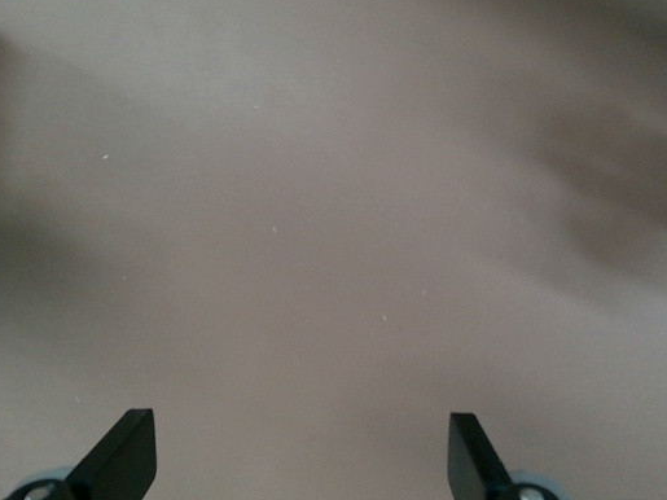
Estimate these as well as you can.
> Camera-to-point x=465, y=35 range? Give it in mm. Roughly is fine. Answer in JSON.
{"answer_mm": 562}
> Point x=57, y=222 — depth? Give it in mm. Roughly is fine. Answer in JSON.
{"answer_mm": 613}
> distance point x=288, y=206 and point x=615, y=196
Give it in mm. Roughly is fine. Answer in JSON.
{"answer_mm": 381}
